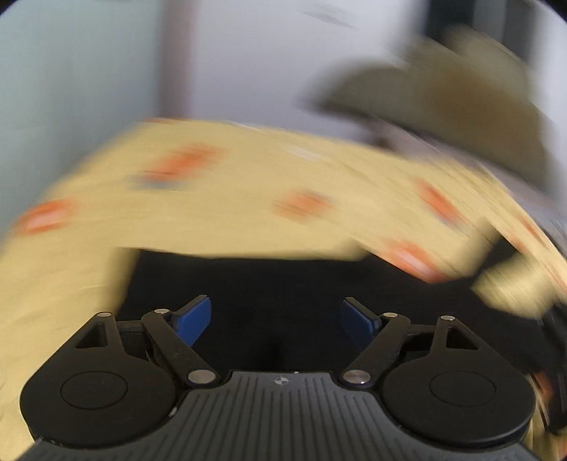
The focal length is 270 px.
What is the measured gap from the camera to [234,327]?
0.25m

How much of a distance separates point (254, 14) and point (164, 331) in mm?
1485

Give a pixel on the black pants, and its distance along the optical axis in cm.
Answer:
[284,284], 30.6 cm

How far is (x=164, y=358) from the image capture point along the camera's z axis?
0.221 feet

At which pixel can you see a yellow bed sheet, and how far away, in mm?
[248, 184], 466 mm

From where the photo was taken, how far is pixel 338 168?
590 millimetres

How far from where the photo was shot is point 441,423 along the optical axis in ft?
0.13

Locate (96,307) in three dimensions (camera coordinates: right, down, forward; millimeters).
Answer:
(-198, 74, 227)

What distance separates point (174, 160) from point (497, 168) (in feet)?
6.20

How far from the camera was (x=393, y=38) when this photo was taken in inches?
38.99

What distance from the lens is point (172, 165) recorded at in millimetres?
483

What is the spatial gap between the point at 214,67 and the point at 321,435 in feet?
5.03

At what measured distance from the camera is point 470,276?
0.36 metres

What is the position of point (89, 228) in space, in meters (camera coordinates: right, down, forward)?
(-0.275, -0.014, 0.307)

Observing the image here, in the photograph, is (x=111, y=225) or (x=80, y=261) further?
(x=111, y=225)

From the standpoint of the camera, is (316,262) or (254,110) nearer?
(316,262)

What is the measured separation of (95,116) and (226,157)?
621 millimetres

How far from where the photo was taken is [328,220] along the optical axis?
1.379 feet

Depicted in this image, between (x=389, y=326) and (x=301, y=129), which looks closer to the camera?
(x=389, y=326)
